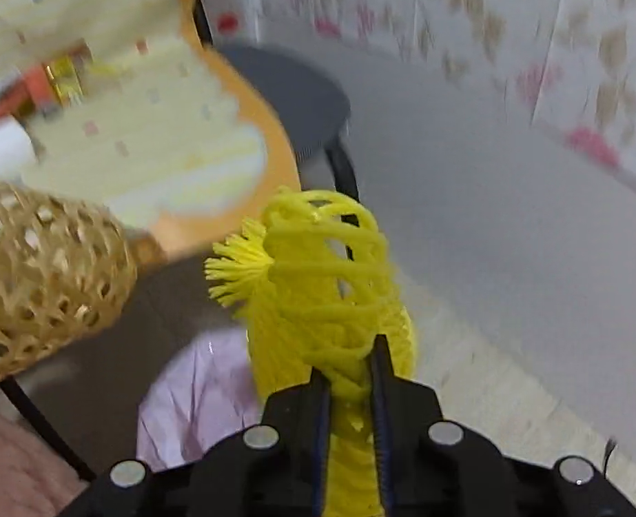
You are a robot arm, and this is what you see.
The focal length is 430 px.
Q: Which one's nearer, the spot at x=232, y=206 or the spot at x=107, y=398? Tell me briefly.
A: The spot at x=232, y=206 is in front.
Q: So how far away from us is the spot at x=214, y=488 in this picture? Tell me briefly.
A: Roughly 6.2 cm.
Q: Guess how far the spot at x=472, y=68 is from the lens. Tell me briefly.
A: Roughly 49.5 cm from the viewpoint.
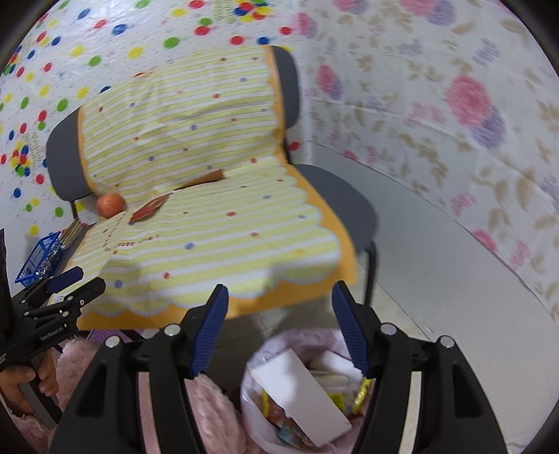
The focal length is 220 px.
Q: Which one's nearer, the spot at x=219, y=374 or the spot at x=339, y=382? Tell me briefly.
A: The spot at x=339, y=382 is in front.
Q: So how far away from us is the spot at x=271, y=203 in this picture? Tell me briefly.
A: Roughly 38.4 cm.
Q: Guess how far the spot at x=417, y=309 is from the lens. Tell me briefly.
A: Roughly 58.2 cm from the viewpoint.
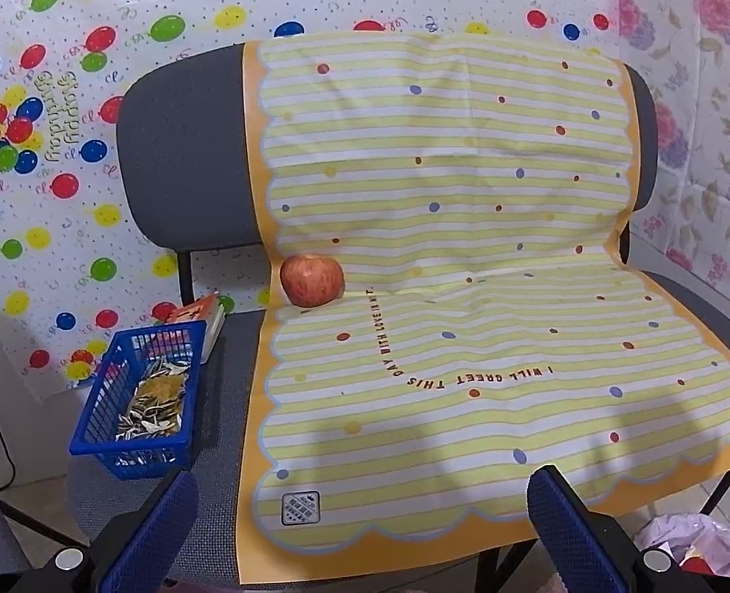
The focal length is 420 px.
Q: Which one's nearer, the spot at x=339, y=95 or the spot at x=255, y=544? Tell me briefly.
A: The spot at x=255, y=544 is in front.
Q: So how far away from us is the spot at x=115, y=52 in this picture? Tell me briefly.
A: Roughly 46.1 cm.
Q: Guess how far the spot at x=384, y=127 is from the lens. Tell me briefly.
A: Roughly 48.9 cm from the viewpoint.
